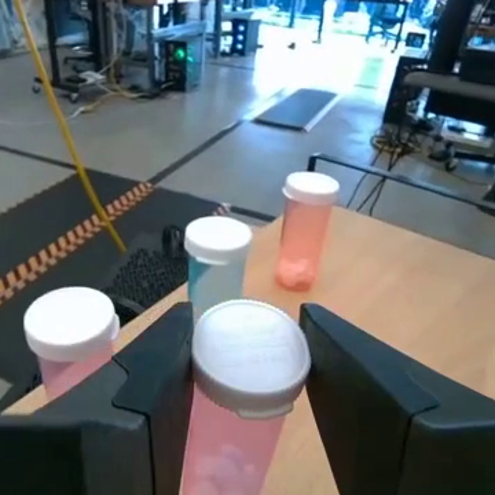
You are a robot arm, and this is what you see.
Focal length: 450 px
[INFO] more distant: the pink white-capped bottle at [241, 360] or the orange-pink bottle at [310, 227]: orange-pink bottle
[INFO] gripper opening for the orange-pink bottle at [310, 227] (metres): 0.024
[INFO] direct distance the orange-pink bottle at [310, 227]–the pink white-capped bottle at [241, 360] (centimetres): 15.3
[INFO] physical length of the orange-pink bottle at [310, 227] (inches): 2.6
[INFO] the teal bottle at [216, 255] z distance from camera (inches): 6.7
